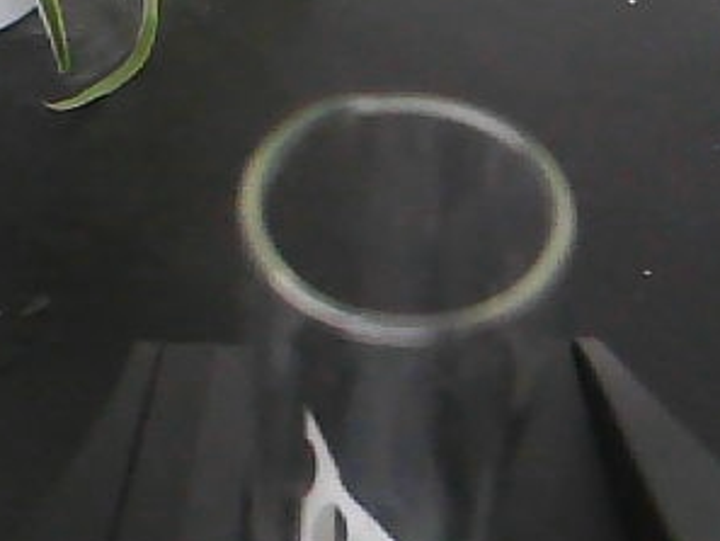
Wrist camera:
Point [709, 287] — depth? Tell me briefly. Depth: 55.5 centimeters.
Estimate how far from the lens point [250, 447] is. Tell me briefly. Approximately 10.0 centimeters.
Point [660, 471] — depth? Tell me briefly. Depth: 9.4 centimeters.
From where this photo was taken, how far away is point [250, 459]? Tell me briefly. Roughly 9.9 centimeters.
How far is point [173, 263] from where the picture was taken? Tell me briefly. Roughly 57.4 centimeters from the viewpoint.
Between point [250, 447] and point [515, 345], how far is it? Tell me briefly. roughly 2.3 centimeters
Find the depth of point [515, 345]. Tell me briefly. Its depth is about 9.4 centimeters.
